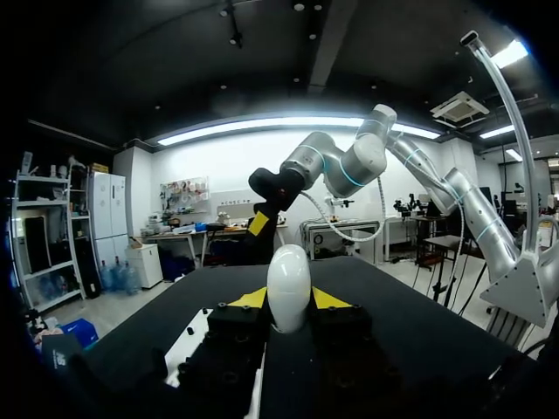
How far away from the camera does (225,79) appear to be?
2.313 metres

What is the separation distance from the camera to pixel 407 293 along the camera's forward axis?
1.169 feet

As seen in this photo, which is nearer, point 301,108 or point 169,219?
point 301,108

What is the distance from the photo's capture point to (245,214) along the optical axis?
10.144ft

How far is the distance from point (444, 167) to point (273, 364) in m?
5.114

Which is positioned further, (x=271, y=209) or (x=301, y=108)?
(x=301, y=108)

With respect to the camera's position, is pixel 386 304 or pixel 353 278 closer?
pixel 386 304

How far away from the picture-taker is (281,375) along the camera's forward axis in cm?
18.1

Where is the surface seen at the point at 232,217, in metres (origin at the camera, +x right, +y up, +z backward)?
(-1.033, 0.035, -3.086)

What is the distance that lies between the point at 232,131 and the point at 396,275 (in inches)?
143.96

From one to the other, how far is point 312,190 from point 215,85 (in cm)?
256.9

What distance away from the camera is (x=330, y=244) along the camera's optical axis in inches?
122.09

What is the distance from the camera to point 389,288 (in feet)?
1.331

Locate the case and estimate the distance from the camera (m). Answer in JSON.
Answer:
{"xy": [290, 288], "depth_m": 0.099}

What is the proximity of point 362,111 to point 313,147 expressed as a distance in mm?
3082

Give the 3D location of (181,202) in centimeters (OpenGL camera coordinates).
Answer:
(-212.5, 34.0, -306.2)

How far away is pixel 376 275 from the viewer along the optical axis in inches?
19.85

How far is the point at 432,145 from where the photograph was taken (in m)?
3.292
